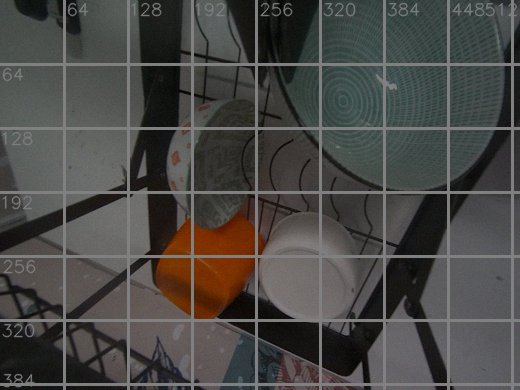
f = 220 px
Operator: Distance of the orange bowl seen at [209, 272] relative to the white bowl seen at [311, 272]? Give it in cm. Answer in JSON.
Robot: {"value_cm": 10.1}
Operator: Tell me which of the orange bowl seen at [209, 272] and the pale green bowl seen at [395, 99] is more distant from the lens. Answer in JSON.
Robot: {"value": "orange bowl"}
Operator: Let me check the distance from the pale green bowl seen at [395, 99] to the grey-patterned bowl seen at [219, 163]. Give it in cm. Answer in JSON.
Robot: {"value_cm": 18.5}
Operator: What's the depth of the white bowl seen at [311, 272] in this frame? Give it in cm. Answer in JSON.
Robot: {"value_cm": 21.1}
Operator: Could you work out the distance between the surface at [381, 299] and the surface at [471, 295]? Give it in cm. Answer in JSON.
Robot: {"value_cm": 11.9}
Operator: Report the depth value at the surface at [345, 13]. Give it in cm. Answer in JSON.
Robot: {"value_cm": 11.9}
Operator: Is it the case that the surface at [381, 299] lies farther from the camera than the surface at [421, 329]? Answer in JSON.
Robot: {"value": true}
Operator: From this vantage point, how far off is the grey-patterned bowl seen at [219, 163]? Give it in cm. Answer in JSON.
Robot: {"value_cm": 26.0}
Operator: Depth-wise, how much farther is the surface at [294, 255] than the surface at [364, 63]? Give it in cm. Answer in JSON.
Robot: {"value_cm": 8.3}
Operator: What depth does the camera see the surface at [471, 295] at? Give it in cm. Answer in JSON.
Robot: {"value_cm": 23.8}
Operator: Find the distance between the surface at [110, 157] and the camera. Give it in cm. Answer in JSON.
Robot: {"value_cm": 35.6}
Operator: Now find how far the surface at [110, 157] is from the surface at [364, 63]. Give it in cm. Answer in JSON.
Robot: {"value_cm": 37.1}
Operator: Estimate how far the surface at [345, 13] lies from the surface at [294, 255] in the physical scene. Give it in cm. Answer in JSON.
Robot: {"value_cm": 17.5}
